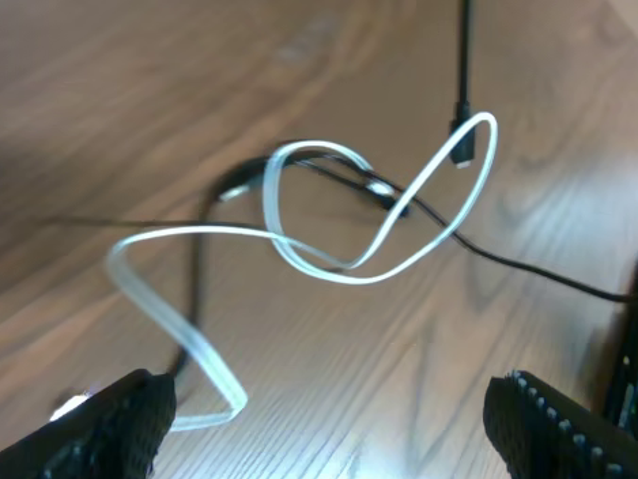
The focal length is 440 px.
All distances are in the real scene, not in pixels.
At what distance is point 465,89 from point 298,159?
0.715 ft

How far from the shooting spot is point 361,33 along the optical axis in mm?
396

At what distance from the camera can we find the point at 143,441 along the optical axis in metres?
0.091

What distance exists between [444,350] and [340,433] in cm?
10.9

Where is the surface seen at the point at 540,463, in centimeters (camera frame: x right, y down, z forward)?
(4.1, 4.2, 8.0)

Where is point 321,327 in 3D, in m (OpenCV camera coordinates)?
(0.002, 0.061, 0.305)

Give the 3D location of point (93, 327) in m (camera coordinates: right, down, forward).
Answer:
(-0.124, 0.048, 0.245)

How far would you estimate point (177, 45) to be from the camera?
1.025ft

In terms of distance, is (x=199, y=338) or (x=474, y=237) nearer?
(x=199, y=338)

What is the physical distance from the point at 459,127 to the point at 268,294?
255 millimetres

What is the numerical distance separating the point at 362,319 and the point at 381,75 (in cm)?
21.9

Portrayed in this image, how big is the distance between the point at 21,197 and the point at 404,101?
0.303m

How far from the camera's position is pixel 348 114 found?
365 mm

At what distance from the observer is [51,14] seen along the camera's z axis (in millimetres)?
279

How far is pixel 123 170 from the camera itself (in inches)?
10.78

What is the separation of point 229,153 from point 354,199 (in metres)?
0.101

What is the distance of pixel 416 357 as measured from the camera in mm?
333

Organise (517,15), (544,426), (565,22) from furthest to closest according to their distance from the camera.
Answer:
(565,22), (517,15), (544,426)

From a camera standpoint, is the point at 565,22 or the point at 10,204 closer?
the point at 10,204

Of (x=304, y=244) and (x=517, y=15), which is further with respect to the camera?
(x=517, y=15)

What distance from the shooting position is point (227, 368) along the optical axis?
0.271 metres

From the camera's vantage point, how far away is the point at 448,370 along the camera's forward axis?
343mm

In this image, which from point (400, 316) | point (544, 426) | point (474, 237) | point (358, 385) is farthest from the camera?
point (474, 237)
